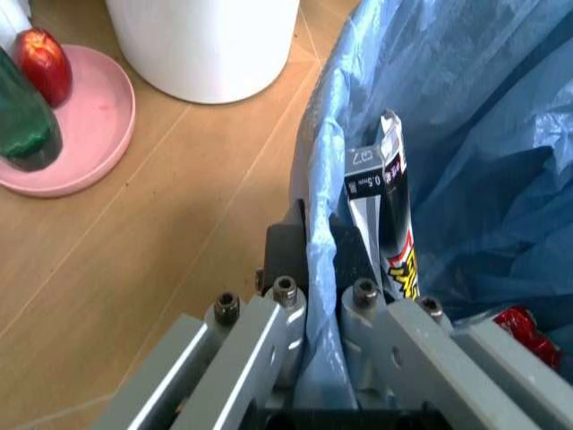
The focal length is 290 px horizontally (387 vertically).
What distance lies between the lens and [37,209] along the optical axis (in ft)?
1.33

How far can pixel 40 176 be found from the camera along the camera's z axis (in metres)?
0.41

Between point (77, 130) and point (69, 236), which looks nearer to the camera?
point (69, 236)

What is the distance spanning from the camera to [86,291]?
15.07 inches

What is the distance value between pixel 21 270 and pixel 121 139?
0.606ft

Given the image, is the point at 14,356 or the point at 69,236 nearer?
the point at 14,356

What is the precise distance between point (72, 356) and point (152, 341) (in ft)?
0.30

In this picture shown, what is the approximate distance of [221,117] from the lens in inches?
20.64

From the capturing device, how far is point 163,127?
0.49 meters

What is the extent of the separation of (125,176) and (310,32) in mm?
454

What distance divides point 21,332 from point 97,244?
4.34 inches

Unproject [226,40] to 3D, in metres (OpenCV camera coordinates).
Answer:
(-0.089, -0.203, 0.444)

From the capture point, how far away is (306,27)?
661 millimetres

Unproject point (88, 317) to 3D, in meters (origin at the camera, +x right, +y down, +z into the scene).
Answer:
(-0.255, 0.097, 0.373)

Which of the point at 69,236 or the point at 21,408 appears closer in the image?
the point at 21,408

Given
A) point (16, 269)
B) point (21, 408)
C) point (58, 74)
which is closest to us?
point (21, 408)

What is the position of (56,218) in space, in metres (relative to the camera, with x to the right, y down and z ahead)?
(-0.323, 0.001, 0.407)

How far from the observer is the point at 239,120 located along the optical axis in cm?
53.1

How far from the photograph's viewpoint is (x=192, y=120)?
0.51 m

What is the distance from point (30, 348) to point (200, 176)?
271 mm

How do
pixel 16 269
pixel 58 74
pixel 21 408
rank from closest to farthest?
pixel 21 408, pixel 16 269, pixel 58 74

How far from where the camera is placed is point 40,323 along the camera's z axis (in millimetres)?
360

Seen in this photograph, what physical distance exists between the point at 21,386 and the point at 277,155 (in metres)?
0.42
